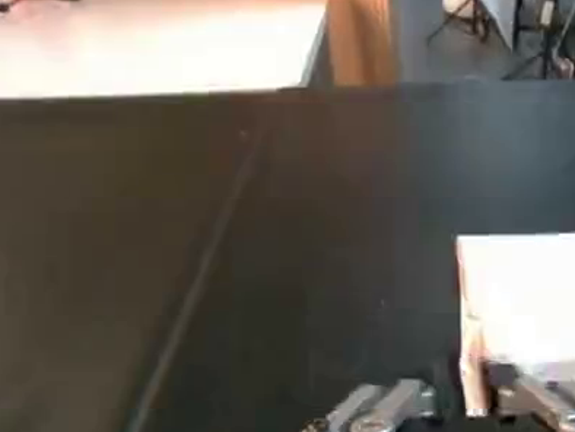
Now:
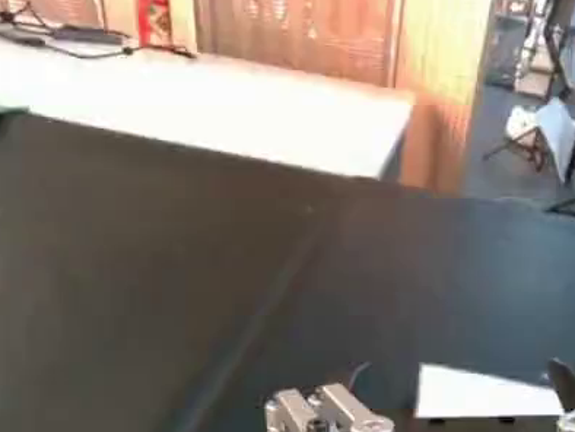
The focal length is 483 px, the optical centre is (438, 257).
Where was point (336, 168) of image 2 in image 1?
[254, 85]
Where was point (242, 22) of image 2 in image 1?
out of view
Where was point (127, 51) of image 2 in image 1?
[3, 8]
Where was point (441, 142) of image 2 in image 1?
[367, 33]
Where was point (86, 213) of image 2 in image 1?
[27, 187]
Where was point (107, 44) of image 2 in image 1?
out of view
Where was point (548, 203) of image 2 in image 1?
[499, 74]
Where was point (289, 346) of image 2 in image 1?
[252, 257]
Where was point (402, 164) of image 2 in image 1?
[333, 65]
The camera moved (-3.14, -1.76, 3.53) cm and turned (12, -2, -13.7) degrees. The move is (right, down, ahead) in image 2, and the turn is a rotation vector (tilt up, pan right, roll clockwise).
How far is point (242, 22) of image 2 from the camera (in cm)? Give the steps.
Match in image 1: out of view, so can't triangulate
Depth: about 122.8 cm
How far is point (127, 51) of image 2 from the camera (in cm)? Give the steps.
Match in image 1: (3, 8)
Lens distortion: small
With the camera's turn undone = (3, 8) rotated by (-12, 2, 13.7) degrees = (122, 49)
Shift in x = 122 - 127 = -5 px, too small to triangulate
Depth: about 99.1 cm
